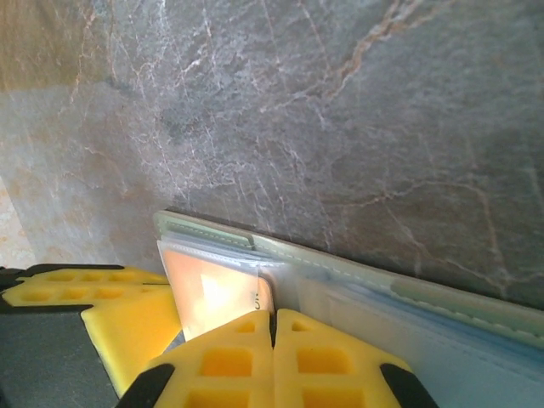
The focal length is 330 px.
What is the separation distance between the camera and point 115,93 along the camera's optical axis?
0.13 m

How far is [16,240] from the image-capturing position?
19.81 inches

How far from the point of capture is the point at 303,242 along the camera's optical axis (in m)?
0.09

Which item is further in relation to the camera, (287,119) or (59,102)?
(59,102)

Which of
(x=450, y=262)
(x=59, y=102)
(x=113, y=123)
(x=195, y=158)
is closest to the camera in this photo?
(x=450, y=262)

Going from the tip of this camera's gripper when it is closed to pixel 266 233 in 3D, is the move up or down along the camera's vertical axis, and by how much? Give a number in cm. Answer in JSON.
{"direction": "up", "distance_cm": 2.6}

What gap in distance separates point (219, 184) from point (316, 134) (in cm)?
4.1

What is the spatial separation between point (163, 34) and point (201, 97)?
0.071 feet

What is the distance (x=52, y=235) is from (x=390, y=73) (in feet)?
1.22

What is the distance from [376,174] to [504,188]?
0.070 feet

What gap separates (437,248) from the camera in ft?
0.20

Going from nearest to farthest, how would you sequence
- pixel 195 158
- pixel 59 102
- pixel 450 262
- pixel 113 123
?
pixel 450 262 → pixel 195 158 → pixel 113 123 → pixel 59 102

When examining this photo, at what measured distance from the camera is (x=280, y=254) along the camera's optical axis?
0.09m

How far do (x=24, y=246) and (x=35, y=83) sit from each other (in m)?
0.42

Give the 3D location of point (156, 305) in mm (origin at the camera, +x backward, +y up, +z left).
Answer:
(-128, -40, 46)

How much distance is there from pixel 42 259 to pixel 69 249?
0.20 meters

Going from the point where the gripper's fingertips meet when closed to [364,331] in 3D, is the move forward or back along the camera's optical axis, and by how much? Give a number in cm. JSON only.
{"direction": "back", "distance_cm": 1.8}

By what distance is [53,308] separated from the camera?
0.11m

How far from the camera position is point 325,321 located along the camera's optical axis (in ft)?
0.27

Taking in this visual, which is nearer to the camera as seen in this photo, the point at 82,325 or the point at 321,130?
the point at 321,130

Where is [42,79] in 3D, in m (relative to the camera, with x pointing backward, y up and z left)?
(-0.182, 0.067, 0.129)

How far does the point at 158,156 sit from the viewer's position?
0.402ft

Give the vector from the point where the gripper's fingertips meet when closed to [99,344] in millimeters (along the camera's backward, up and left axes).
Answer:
(-18, -13, 60)

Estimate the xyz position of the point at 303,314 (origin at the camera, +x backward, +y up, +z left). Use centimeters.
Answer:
(-8.5, -2.9, -0.7)

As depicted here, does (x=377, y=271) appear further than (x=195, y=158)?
No

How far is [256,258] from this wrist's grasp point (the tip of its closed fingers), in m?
0.02

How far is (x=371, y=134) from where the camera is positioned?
0.206 feet
